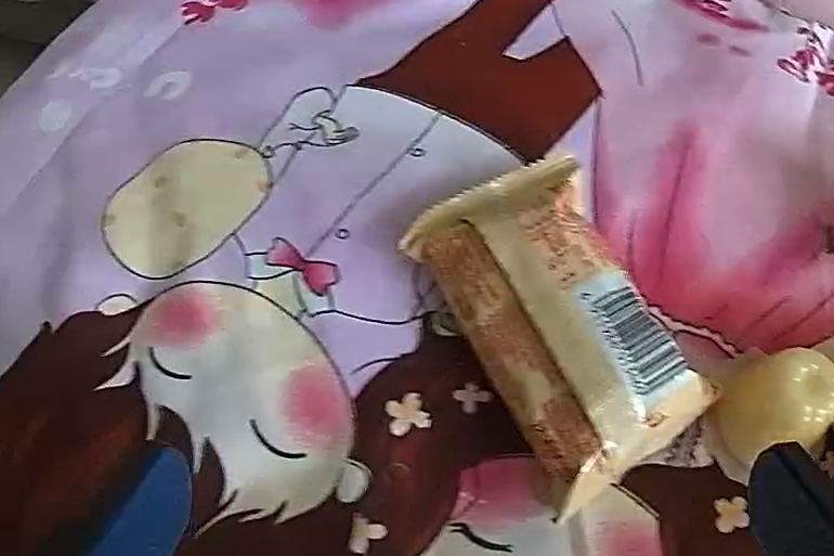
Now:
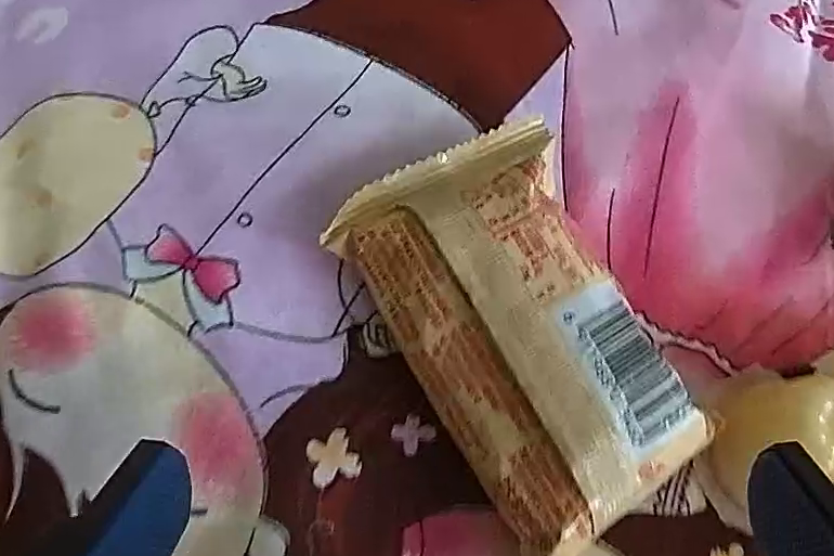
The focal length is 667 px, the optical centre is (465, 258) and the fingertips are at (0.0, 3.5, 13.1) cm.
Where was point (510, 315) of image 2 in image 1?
[541, 296]
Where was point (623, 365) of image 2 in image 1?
[629, 332]
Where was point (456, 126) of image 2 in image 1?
[506, 161]
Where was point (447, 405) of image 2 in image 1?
[496, 368]
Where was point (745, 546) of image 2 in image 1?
[747, 501]
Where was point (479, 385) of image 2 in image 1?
[519, 350]
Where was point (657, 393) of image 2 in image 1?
[657, 355]
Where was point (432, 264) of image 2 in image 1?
[484, 261]
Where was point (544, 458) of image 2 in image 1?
[568, 406]
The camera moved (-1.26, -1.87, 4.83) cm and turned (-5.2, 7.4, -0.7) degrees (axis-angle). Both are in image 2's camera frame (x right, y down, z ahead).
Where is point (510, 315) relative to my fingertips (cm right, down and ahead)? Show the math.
Same point in image 1: (541, 296)
Lens distortion: small
Corrected for the turn = (541, 296) rotated by (5.2, -7.4, 0.7) degrees = (454, 236)
Parallax in y = 236 - 315 = -79 px
Pixels from centre = 236 - 258 = -22 px
Depth = (focal length * move down - pixels from centre * move ahead) / parallax = (667 * (-1.87) - (-22) * 4.83) / (-79) = (-1247.29 - (-106.26)) / (-79) = -1141.03 / (-79) = 14.4 cm
Right of the camera = (x - centre x) * depth / focal length = (510 - 465) * 14.4 / 667 = 1.0 cm
Down from the camera = (y - centre y) * depth / focal length = (315 - 258) * 14.4 / 667 = 1.2 cm
From the fingertips = (right, down, depth) - fingertips = (1.0, 1.2, 14.4) - (0.0, 3.5, 13.1) = (1.0, -2.3, 1.3) cm
Between the fingers? no
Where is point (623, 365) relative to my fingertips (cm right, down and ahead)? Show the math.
Same point in image 1: (629, 332)
Lens distortion: small
Corrected for the turn = (629, 332) rotated by (5.2, -7.4, 0.7) degrees = (539, 272)
Parallax in y = 272 - 365 = -93 px
Pixels from centre = 272 - 258 = 14 px
Depth = (focal length * move down - pixels from centre * move ahead) / parallax = (667 * (-1.87) - 14 * 4.83) / (-93) = (-1247.29 - 67.62) / (-93) = -1314.91 / (-93) = 14.1 cm
Right of the camera: about 3.5 cm
Down from the camera: about 2.4 cm
From the fingertips = (right, down, depth) - fingertips = (3.5, 2.4, 14.1) - (0.0, 3.5, 13.1) = (3.5, -1.1, 1.0) cm
Between the fingers? maybe
